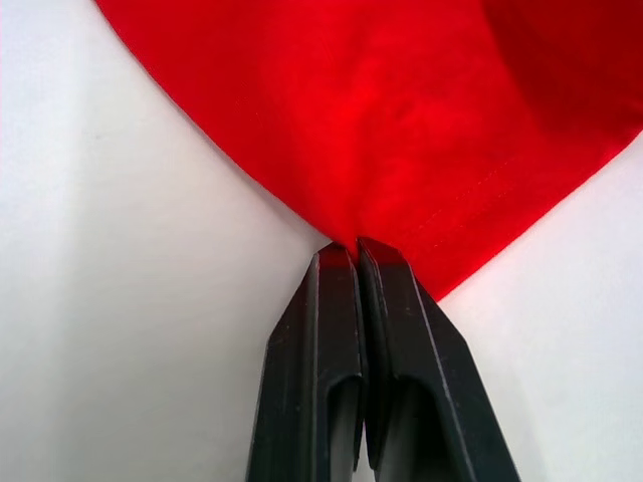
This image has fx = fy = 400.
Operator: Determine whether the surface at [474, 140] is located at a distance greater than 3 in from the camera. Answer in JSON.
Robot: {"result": true}
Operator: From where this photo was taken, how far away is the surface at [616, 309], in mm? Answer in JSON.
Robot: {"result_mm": 103}
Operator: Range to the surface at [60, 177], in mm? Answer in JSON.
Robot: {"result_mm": 97}
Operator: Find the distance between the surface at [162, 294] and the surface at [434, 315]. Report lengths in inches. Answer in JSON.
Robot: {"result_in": 2.4}
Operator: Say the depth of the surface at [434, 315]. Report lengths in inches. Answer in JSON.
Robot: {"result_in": 2.6}
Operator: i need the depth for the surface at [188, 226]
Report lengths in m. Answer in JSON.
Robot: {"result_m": 0.097}
